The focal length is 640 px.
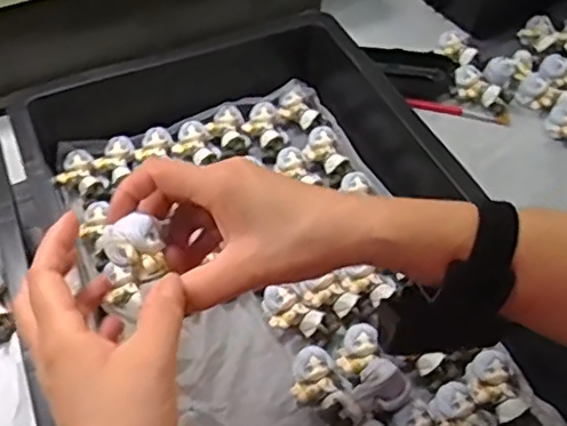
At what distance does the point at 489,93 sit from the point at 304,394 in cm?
33.4

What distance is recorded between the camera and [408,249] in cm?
32.3

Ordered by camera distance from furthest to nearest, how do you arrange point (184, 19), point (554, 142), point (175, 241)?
point (184, 19), point (554, 142), point (175, 241)

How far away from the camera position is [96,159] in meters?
0.551

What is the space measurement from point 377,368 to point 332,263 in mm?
137

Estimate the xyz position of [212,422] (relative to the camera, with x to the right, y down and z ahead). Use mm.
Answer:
(-49, 144, 426)

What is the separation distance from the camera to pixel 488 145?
23.66 inches

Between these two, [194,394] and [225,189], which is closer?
[225,189]

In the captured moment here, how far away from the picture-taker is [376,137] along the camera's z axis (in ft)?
1.862

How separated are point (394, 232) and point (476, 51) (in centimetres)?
36.2

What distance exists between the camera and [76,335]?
26.8cm

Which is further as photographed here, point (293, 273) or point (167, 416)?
point (293, 273)

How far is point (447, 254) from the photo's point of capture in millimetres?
328

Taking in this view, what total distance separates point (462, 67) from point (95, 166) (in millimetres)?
348

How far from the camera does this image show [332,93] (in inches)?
23.64

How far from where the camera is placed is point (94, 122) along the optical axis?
1.920 feet

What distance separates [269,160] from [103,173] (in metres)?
0.148

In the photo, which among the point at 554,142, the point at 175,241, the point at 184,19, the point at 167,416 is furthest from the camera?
the point at 184,19

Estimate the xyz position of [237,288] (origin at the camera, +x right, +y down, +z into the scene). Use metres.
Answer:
(-0.023, 0.038, 0.316)

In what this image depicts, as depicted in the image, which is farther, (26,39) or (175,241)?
(26,39)

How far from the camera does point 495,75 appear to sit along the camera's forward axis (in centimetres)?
61.4

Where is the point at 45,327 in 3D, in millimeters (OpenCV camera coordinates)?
(-106, 51, 273)

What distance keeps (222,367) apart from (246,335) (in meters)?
0.034
